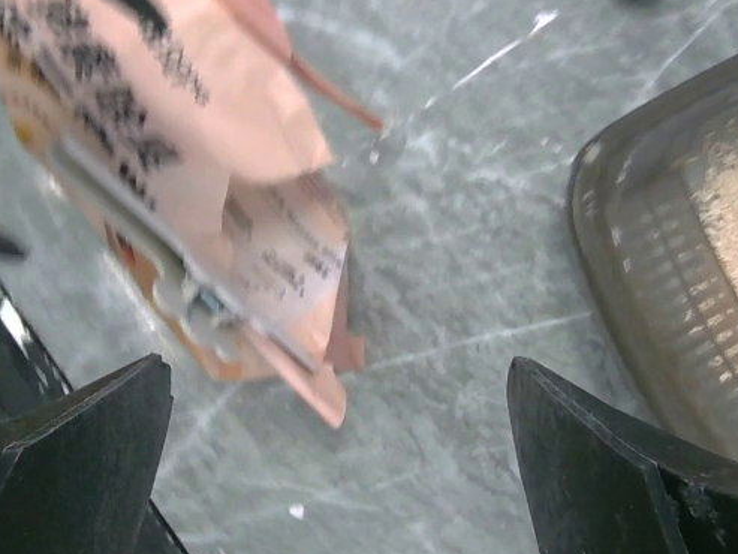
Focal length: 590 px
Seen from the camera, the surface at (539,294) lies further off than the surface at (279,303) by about 116 mm.
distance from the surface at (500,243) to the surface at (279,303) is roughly 184 mm
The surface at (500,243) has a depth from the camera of 411 mm.
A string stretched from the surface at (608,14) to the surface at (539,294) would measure 213 mm.
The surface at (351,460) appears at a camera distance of 388 mm.
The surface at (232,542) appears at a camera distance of 378 mm.
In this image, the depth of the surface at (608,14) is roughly 435 mm.
